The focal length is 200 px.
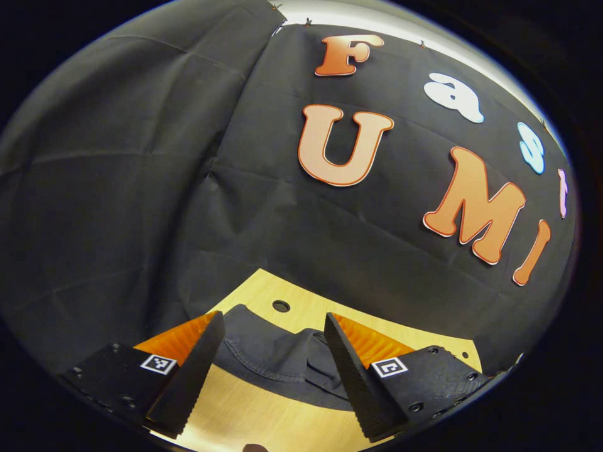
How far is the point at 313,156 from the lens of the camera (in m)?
0.683

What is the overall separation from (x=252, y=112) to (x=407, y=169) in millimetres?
600

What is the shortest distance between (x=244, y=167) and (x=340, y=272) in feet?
1.934

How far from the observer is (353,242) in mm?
693

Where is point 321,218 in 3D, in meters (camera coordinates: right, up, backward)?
(0.075, 0.030, -0.733)

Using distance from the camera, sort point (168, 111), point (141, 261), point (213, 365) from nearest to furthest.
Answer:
point (213, 365) → point (168, 111) → point (141, 261)

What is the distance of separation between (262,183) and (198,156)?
27.1cm

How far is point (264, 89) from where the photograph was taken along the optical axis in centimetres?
60.9

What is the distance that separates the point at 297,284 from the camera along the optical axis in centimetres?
85.0

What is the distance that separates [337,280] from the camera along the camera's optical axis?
759 mm

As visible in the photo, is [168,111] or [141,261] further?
[141,261]

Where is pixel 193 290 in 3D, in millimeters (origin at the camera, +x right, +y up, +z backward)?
(-476, -333, -763)

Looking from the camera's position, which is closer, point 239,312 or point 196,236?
point 239,312

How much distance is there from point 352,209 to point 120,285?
84.3 centimetres

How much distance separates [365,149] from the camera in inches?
23.31

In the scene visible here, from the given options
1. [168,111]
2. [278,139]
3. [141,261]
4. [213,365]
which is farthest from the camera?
[278,139]

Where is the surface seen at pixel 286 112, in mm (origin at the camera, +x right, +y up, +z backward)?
(-44, 489, -650)

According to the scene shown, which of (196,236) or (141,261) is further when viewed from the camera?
(196,236)

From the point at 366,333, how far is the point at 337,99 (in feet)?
2.514

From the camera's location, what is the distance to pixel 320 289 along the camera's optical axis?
806 mm

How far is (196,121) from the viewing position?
1.675ft

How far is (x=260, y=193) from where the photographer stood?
2.505 feet

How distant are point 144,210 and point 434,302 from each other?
1078 millimetres
